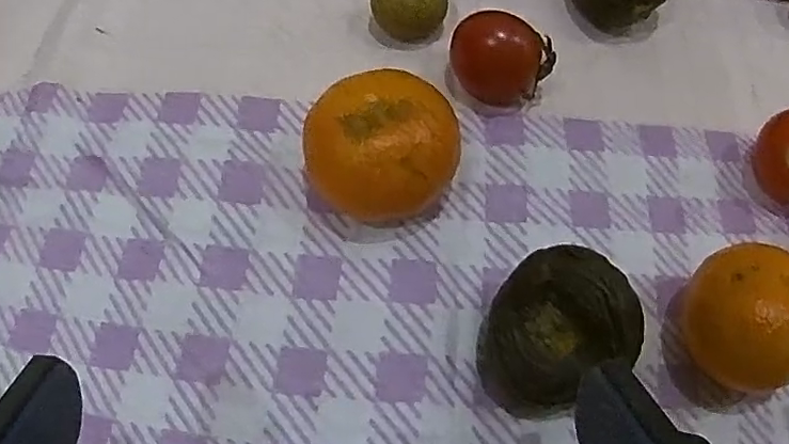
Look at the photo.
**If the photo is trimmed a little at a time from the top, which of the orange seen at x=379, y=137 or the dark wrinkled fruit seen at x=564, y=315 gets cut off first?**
the orange

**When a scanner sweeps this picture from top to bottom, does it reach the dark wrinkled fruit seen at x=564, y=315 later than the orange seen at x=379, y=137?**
yes

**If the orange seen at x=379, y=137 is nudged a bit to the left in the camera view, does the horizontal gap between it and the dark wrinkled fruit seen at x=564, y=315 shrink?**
no

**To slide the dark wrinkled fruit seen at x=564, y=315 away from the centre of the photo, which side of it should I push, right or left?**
left

